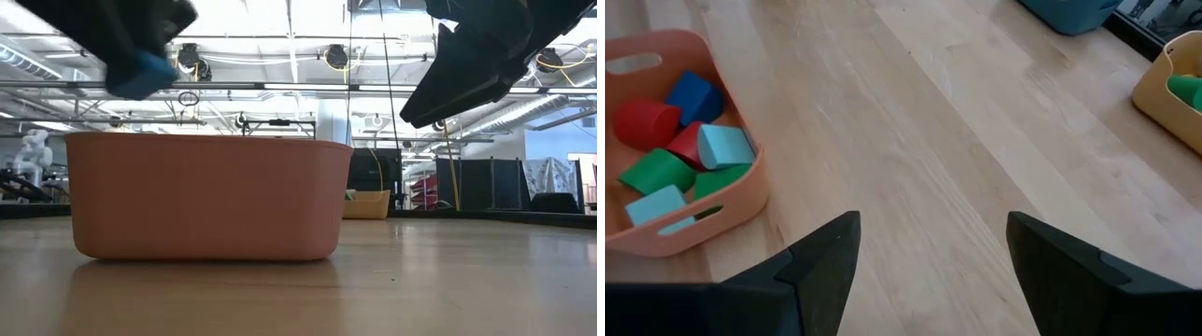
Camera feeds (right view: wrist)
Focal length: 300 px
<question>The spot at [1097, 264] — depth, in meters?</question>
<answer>Roughly 0.067 meters from the viewpoint.</answer>
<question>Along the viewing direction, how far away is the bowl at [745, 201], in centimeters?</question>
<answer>Depth: 17.6 centimeters.</answer>
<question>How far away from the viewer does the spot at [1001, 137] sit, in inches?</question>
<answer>That's 11.4 inches.</answer>
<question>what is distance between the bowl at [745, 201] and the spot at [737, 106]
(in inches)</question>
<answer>About 3.1 inches.</answer>
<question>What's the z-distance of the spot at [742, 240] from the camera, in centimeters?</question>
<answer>It's about 20.6 centimeters away.</answer>
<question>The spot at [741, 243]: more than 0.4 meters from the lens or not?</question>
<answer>No</answer>
